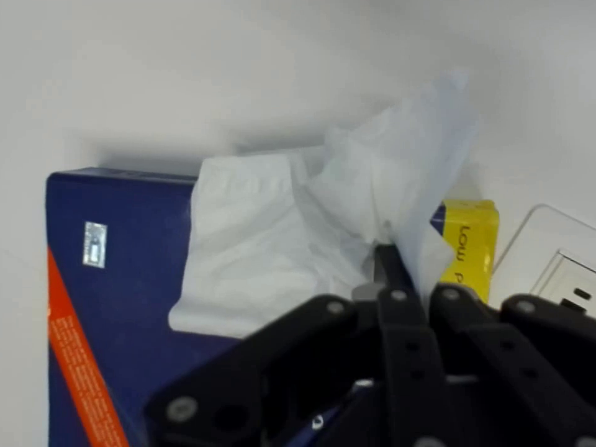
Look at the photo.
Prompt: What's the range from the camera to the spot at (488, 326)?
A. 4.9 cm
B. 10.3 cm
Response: B. 10.3 cm

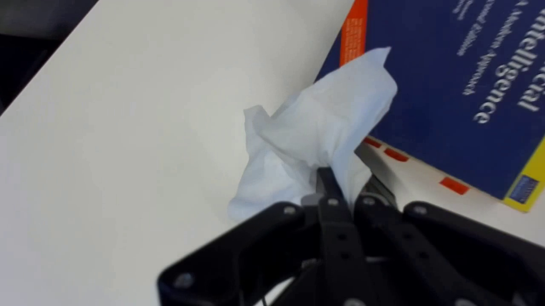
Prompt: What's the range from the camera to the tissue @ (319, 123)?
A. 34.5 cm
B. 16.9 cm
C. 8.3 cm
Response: B. 16.9 cm

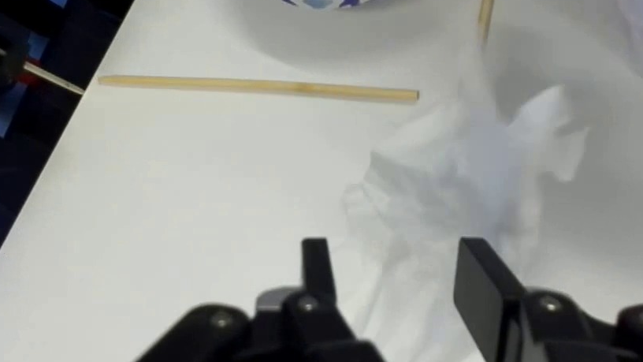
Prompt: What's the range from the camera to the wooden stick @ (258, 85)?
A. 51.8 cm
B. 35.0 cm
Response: B. 35.0 cm

